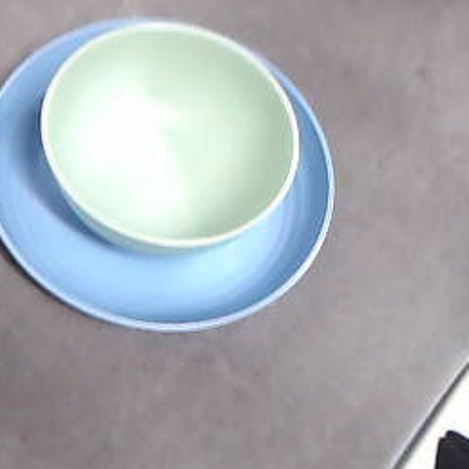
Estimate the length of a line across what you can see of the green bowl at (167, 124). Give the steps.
True size ≈ 13.0 cm
Edges: (118, 31), (222, 240)
Apparent size = √((222 − 118)² + (240 − 31)²) = 233 px
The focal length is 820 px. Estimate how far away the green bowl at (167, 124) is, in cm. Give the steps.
Distance = focal length × true size / apparent size = 820 × 13.0 / 233 = 45.8 cm
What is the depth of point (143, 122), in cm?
49.3
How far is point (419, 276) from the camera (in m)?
0.481
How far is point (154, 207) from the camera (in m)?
0.474
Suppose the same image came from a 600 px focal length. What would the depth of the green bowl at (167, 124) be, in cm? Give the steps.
Distance = focal length × true size / apparent size = 600 × 13.0 / 233 = 33.5 cm
